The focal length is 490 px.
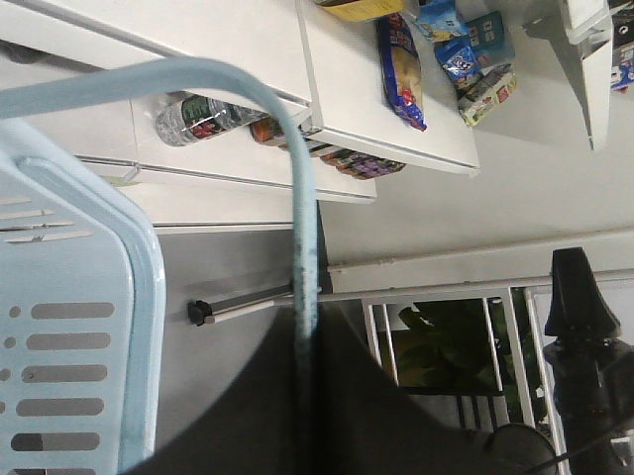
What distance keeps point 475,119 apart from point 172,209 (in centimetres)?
77.5

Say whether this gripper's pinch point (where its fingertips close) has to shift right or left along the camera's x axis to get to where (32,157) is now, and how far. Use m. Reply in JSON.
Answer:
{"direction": "left", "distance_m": 0.108}

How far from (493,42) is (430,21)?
0.823ft

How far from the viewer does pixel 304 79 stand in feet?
1.915

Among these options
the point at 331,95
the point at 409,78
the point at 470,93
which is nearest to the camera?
the point at 331,95

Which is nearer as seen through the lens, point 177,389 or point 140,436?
point 140,436

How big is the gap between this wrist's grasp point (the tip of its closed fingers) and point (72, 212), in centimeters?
16.7

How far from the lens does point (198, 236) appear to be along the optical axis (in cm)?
141.6

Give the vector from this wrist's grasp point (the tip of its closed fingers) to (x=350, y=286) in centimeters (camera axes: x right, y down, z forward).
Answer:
(15.5, 22.6, 161.4)

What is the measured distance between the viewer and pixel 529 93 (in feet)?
4.514

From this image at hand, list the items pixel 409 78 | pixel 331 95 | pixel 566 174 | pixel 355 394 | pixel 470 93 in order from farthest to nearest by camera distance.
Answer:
pixel 566 174 → pixel 470 93 → pixel 409 78 → pixel 331 95 → pixel 355 394

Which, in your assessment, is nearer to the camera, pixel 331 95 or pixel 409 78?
pixel 331 95

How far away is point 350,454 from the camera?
0.196 ft

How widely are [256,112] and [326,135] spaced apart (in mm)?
130

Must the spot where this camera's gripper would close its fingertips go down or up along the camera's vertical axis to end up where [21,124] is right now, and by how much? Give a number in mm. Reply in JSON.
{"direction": "up", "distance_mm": 63}

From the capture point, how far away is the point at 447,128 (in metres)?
1.082

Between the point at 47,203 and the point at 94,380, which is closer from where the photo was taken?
the point at 47,203

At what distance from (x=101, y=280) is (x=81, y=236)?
0.027 meters

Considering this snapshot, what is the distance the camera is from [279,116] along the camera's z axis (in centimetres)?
12.5

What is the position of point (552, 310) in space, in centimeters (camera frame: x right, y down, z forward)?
(21.1, 8.3, 42.4)

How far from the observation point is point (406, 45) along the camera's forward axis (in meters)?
0.807

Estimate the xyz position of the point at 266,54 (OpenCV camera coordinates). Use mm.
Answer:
(-42, -171, 524)

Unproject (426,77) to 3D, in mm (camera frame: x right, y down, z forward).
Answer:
(250, -286, 1022)

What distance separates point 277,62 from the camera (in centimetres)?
54.1

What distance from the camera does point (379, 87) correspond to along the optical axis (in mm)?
766

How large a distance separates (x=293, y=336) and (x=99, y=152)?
647 millimetres

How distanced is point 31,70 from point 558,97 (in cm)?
126.8
